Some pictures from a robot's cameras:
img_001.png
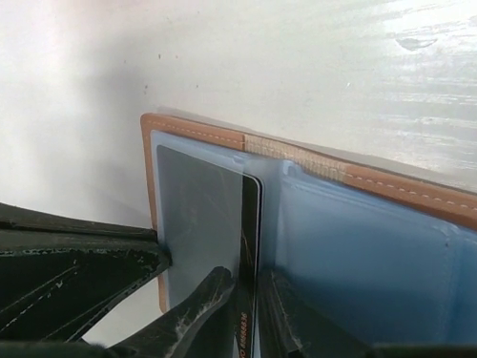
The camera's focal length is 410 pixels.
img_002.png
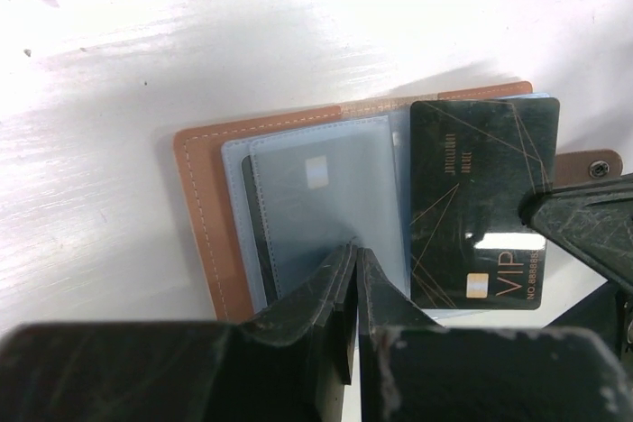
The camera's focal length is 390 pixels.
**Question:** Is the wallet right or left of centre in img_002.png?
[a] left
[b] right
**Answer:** a

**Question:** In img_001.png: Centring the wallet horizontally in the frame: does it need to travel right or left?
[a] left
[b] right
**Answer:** a

